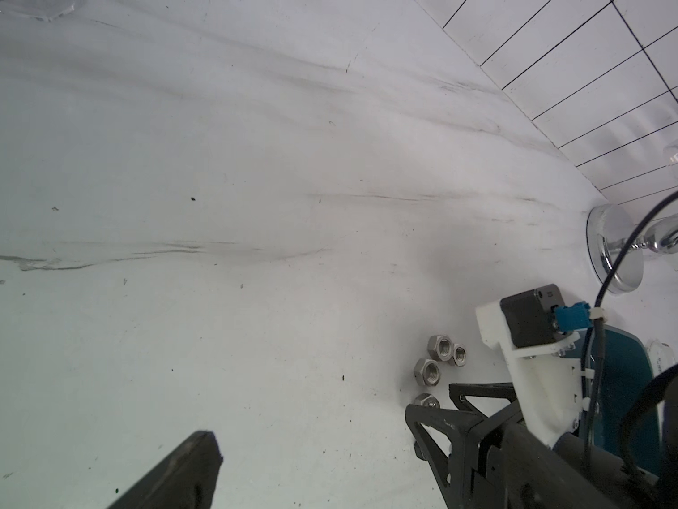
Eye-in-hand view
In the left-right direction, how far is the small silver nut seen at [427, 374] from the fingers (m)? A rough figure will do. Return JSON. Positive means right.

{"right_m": 0.08}

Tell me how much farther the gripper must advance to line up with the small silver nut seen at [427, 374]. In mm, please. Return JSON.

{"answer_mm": 160}

